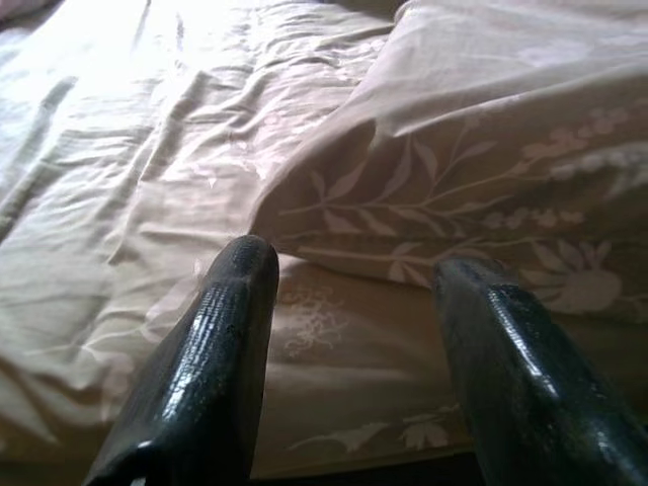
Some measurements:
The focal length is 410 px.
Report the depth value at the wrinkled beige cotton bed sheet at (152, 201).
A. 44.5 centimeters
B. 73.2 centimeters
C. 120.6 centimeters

A

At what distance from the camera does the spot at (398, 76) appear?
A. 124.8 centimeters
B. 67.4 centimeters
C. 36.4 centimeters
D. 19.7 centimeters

C

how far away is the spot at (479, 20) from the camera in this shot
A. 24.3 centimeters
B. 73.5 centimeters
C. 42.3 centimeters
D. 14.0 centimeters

C

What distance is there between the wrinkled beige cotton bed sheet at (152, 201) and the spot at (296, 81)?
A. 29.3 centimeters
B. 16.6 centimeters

A

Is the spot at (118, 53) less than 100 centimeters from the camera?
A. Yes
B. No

A

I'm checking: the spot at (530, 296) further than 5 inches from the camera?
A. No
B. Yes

A

